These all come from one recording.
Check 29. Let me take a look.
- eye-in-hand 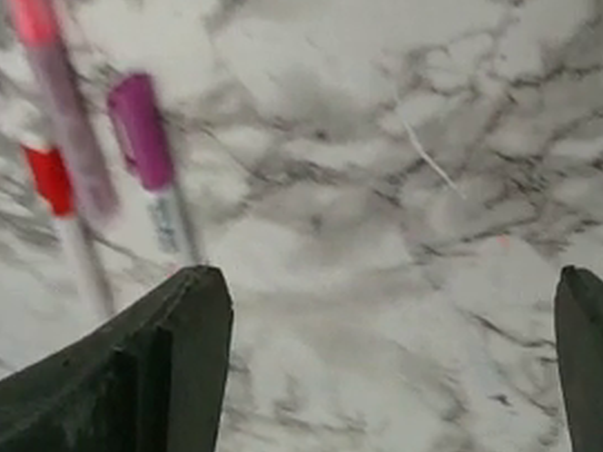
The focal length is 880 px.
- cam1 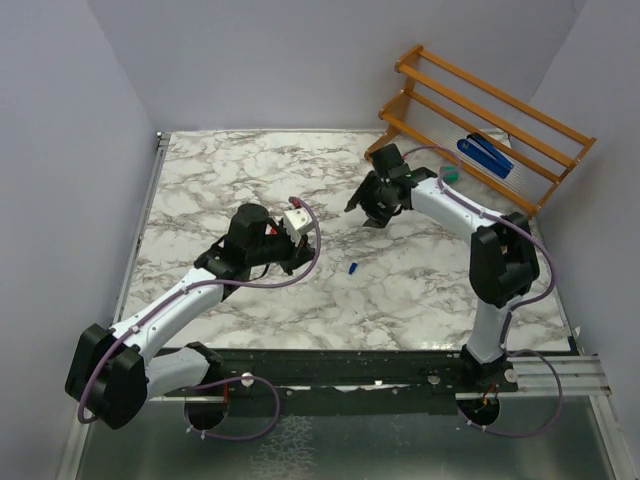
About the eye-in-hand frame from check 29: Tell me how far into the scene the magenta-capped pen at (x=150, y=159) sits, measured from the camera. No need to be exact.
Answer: 30 centimetres
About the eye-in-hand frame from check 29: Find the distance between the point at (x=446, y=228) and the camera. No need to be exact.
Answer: 25 centimetres
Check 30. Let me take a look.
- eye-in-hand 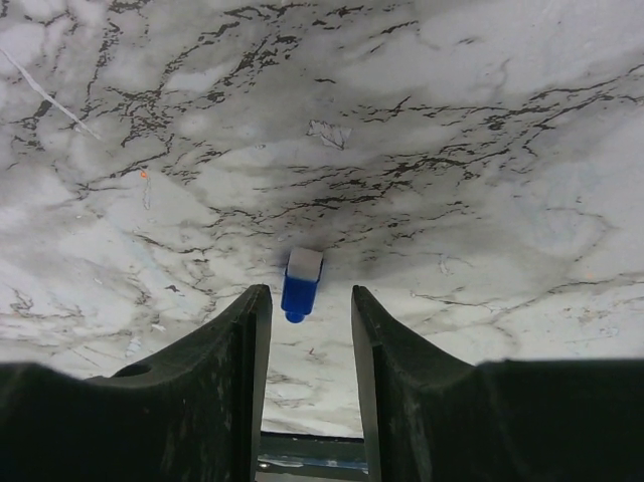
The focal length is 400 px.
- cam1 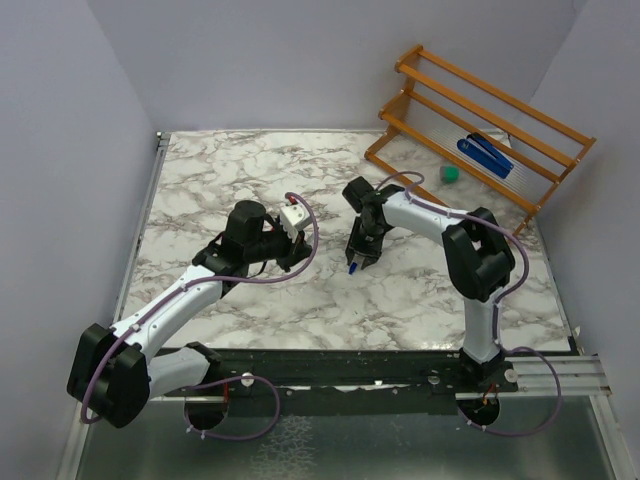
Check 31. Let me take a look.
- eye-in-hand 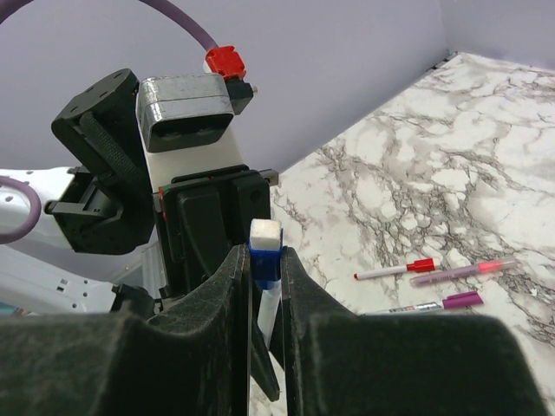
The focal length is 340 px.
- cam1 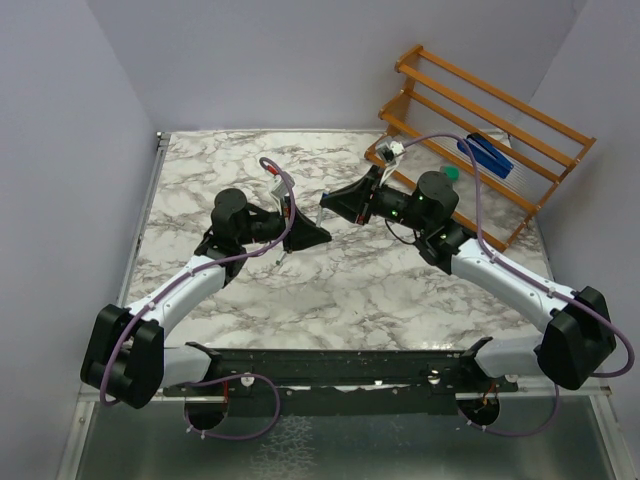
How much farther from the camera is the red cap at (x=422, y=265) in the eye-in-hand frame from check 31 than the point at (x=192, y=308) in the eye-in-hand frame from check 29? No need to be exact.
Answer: 31 centimetres
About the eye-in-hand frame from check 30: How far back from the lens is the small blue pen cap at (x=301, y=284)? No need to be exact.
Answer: 15 centimetres
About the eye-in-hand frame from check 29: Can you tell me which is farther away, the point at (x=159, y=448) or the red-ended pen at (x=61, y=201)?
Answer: The red-ended pen at (x=61, y=201)
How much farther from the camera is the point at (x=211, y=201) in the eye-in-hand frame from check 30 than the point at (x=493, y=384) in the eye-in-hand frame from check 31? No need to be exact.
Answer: 10 centimetres
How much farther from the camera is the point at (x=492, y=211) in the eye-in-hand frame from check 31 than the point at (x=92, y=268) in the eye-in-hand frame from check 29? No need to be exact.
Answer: 6 centimetres
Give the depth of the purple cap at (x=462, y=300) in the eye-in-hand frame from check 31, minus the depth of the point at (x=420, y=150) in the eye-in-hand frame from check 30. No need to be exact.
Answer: 28 centimetres
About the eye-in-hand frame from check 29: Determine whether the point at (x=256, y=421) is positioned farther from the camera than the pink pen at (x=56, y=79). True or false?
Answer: True
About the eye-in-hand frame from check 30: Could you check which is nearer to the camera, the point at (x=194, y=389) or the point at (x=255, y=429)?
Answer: The point at (x=194, y=389)
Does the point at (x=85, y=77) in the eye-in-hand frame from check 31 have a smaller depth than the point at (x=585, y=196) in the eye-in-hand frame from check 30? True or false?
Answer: False
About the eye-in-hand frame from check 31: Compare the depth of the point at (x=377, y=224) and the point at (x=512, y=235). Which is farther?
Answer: The point at (x=377, y=224)
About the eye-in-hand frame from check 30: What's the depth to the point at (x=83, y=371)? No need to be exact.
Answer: 29 centimetres
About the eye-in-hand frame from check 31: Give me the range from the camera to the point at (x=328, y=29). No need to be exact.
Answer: 65 centimetres
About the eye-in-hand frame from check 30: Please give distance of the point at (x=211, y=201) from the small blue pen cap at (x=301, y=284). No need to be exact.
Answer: 4 centimetres
